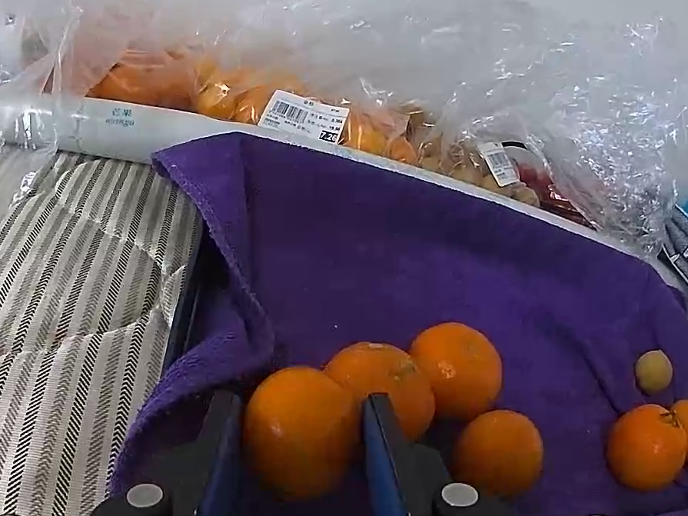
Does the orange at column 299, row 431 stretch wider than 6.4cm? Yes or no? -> no
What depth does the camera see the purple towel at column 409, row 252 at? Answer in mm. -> Roughly 255mm from the viewpoint.
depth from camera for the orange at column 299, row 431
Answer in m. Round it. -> Maybe 0.11m.
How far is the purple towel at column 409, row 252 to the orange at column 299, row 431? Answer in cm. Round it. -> Estimated: 17cm.
